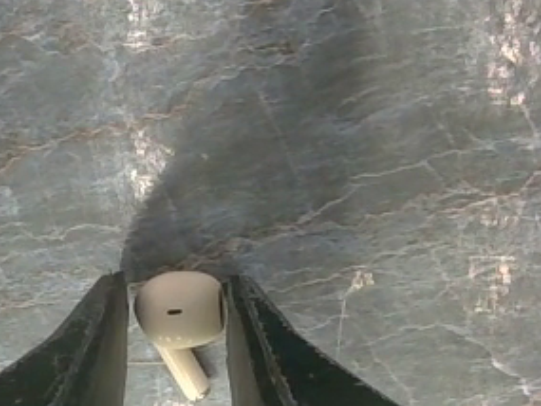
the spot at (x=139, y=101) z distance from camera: 0.138 m
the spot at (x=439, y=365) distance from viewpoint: 0.155 m
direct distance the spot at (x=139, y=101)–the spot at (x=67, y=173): 0.022 m
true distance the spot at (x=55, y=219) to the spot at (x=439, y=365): 0.084 m
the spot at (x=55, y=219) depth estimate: 0.150 m
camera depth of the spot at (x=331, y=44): 0.131 m
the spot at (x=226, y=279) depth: 0.152 m
